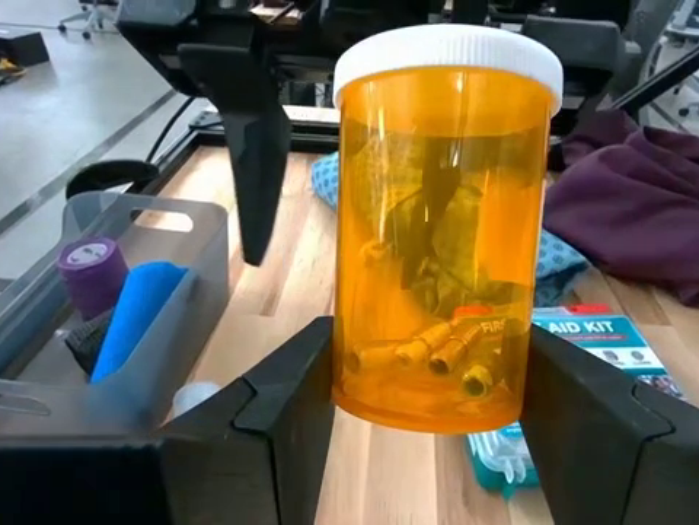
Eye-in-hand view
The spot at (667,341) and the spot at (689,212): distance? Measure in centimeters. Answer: approx. 12.7cm
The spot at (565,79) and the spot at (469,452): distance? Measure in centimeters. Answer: approx. 24.4cm
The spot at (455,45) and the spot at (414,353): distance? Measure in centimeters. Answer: approx. 5.3cm
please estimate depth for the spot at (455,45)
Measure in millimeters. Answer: approx. 78mm
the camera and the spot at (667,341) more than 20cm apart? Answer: yes
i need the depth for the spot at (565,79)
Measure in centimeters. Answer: approx. 15.9cm
